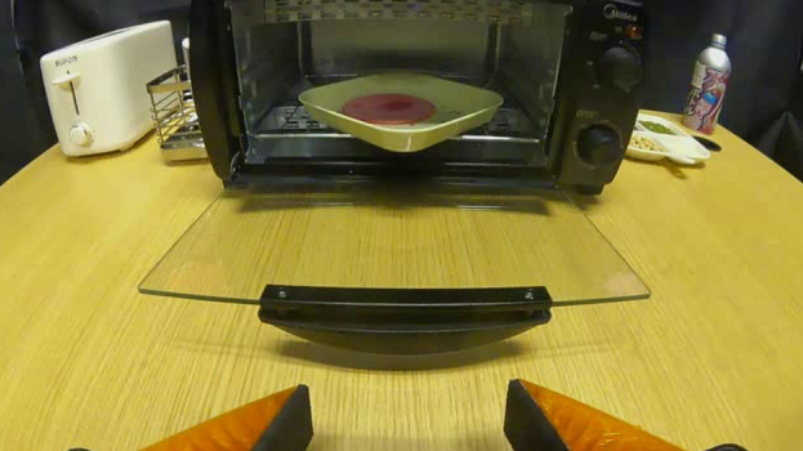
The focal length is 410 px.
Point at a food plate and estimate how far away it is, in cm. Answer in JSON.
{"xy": [392, 92], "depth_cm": 39.3}
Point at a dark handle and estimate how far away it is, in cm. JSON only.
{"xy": [346, 317], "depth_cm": 18.9}
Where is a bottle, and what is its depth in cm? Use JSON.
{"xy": [712, 68], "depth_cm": 49.7}
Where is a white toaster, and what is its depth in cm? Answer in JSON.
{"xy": [99, 72], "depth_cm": 35.0}
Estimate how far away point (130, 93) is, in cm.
40.9
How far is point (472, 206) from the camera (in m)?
0.354
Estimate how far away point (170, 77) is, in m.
0.386
